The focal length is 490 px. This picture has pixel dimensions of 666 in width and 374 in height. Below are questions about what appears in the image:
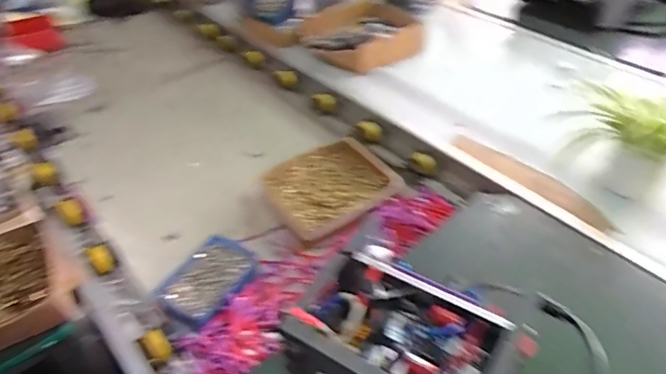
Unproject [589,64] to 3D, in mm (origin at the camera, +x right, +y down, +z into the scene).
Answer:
(633, -304, 1218)

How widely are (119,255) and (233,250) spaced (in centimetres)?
20.0

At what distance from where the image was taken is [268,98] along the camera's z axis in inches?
46.06

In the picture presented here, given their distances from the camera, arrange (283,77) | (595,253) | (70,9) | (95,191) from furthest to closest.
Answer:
(70,9), (283,77), (95,191), (595,253)

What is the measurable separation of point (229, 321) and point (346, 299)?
0.913 feet

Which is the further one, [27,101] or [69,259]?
[27,101]

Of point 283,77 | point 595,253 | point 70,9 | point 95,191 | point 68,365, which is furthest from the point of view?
point 70,9

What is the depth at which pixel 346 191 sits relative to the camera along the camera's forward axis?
931 millimetres

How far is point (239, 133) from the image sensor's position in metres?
1.125

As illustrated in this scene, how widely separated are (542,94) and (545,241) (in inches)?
26.66

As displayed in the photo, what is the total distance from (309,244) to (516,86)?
83.4 centimetres

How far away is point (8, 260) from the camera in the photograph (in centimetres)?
72.3

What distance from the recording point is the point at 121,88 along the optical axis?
133.0cm

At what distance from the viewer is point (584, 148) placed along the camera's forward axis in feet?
2.558

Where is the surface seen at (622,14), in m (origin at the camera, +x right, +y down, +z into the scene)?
(0.713, -0.425, 1.215)

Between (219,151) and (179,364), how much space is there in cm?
52.6

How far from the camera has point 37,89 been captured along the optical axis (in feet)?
4.270

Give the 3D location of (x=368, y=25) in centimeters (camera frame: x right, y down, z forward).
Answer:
(9.2, -41.7, 126.9)

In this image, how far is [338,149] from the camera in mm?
1018

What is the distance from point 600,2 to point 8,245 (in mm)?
1365

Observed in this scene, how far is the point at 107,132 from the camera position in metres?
1.180

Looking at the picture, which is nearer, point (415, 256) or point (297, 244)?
point (415, 256)

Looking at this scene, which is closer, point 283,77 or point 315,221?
point 315,221
